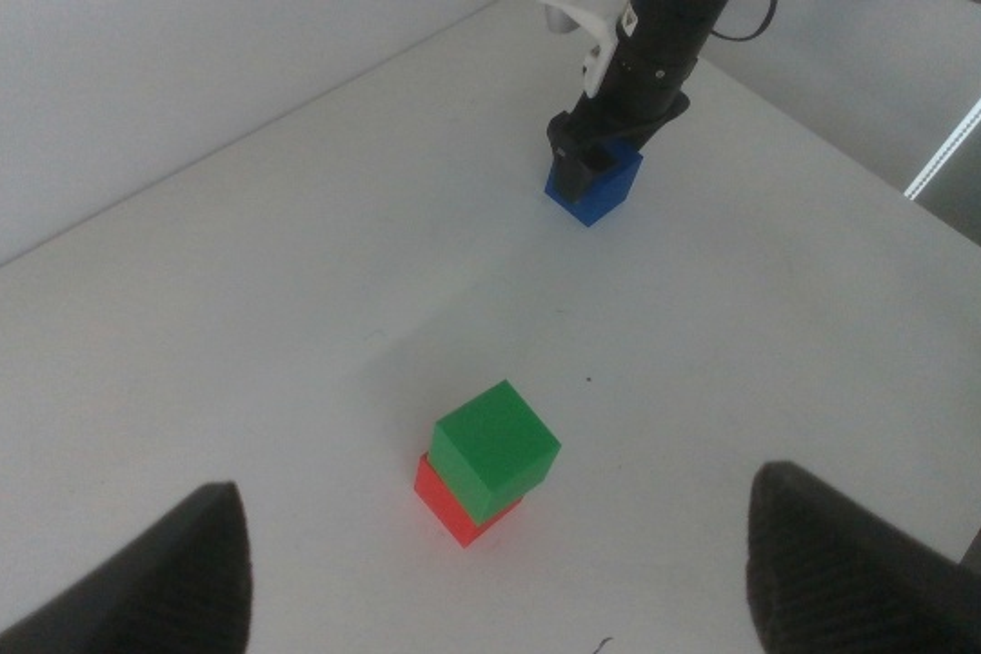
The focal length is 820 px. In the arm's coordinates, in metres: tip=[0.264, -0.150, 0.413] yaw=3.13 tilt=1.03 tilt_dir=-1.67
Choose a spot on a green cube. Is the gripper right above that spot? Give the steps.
Green cube: pixel (495, 444)
Where the gripper would land: below the image
Error right in the image ≈ 0.041 m
Error up in the image ≈ 0.169 m
Image right, in the arm's axes = (cos(yaw), sin(yaw)) = (cos(3.13), sin(3.13)) = (-1.000, 0.012)
Image up, in the arm's axes = (-sin(yaw), cos(yaw)) = (-0.012, -1.000)
Move = error right · image right + error up · image up = 0.041 · (-1.000, 0.012) + 0.169 · (-0.012, -1.000) = (-0.043, -0.169) m
New position = tip + move = (0.264, -0.150) + (-0.043, -0.169) = (0.221, -0.319) m
Length of the move = √((-0.043)² + (-0.169)²) = 0.174 m
Lined up (within 0.02 m)? 0.174 ≥ 0.02, so no
